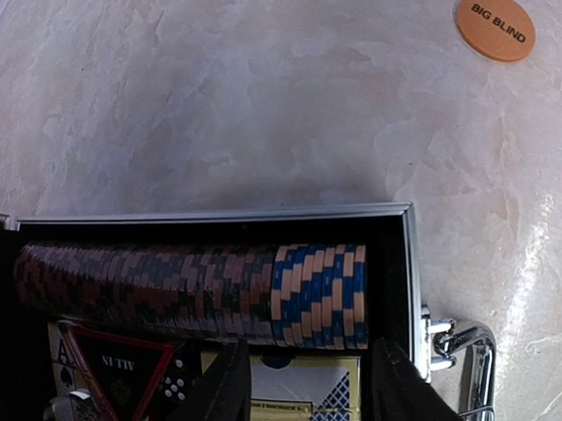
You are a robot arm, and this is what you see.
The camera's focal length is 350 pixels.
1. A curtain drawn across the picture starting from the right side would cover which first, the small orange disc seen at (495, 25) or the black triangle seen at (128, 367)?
the small orange disc
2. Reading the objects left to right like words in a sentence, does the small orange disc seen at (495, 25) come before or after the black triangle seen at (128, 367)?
after
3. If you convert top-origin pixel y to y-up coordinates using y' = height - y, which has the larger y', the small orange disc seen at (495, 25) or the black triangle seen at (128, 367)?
the small orange disc
